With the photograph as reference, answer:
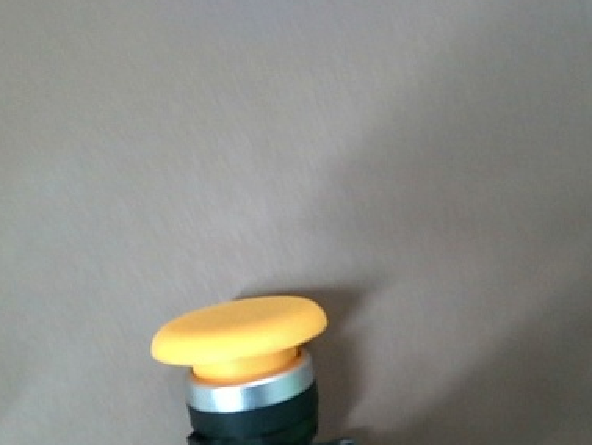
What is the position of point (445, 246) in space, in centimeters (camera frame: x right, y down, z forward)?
(3.7, 0.6, 14.9)

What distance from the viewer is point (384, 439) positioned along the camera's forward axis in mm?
154

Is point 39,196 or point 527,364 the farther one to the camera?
point 39,196

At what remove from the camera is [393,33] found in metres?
0.151

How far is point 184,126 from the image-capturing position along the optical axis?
0.538ft

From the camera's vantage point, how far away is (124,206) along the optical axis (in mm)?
169

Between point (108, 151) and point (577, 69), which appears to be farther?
point (108, 151)

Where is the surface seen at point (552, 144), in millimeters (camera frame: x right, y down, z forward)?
(61, -18, 143)

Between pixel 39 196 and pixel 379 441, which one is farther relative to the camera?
pixel 39 196

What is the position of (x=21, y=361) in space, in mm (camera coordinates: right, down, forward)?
(-81, 41, 178)

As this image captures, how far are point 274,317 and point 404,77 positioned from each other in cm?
6.6

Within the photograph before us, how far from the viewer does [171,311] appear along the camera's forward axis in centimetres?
16.6

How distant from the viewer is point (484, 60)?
0.146 meters

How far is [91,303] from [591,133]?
137 millimetres

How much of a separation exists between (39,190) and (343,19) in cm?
9.5

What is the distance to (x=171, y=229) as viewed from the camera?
166 millimetres

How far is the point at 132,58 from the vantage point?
0.547 feet

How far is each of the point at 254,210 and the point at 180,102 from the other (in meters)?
0.034

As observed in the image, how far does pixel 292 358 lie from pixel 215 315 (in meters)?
0.021

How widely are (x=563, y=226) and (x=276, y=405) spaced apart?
80 mm

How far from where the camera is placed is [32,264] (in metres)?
0.176
